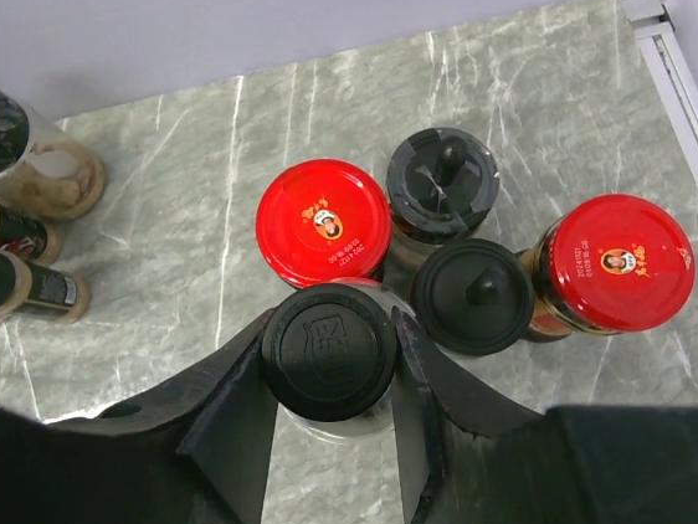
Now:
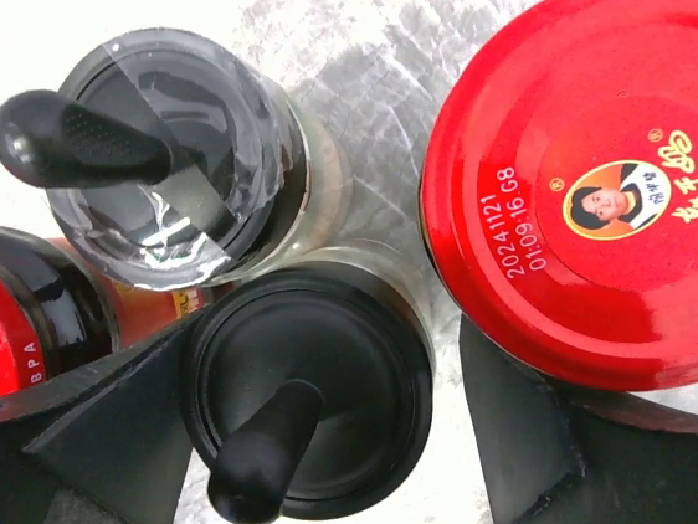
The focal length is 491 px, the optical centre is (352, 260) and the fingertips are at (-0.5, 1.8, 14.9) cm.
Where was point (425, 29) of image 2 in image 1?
[522, 176]
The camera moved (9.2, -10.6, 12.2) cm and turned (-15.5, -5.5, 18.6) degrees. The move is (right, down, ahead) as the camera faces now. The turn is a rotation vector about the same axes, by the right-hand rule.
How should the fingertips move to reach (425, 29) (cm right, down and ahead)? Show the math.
Match in image 1: (522, 176)
Lens distortion: small
Without the rotation = (522, 176) rotated by (15.5, 5.5, -18.6) degrees = (533, -44)
Shift in x = 533 - 425 = 108 px
Pixels from centre = 533 - 352 = 181 px
Depth = (focal length * move right - pixels from centre * move ahead) / shift = (491 * 9.2 - 181 * 12.2) / 108 = (4517.2 - 2208.2) / 108 = 2309 / 108 = 21.4 cm
Right of the camera = (x - centre x) * depth / focal length = (425 - 352) * 21.4 / 491 = 3.2 cm
Down from the camera = (y - centre y) * depth / focal length = (29 - 260) * 21.4 / 491 = -10.1 cm
From the fingertips = (right, down, depth) - fingertips = (3.2, -10.1, 21.4) - (-0.5, 1.8, 14.9) = (3.7, -11.9, 6.5) cm
Between the fingers? no
